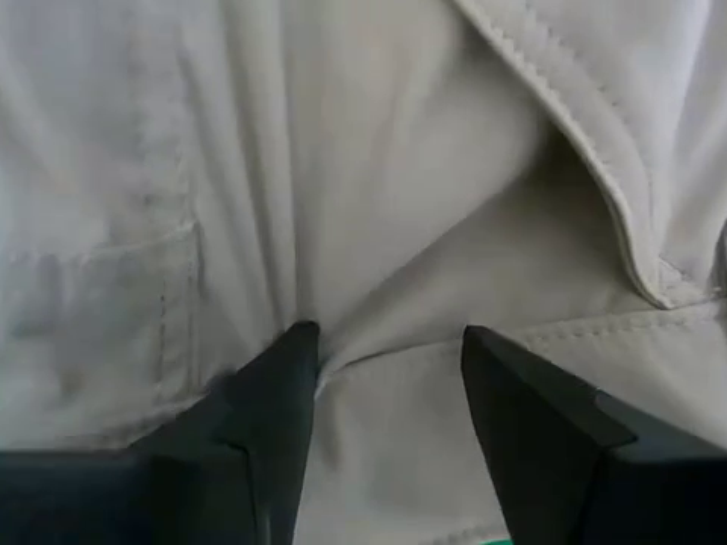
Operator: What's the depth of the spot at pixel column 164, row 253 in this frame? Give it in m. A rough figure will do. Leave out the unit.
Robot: 0.10
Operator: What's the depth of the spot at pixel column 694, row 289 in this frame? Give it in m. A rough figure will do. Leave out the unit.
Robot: 0.13
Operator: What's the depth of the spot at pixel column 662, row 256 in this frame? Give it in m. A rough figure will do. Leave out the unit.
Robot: 0.12
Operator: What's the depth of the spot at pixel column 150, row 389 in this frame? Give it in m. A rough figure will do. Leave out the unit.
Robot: 0.10
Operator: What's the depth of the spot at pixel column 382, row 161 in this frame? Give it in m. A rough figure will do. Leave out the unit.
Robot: 0.10
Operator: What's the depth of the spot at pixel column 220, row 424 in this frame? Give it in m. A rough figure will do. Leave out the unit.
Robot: 0.06
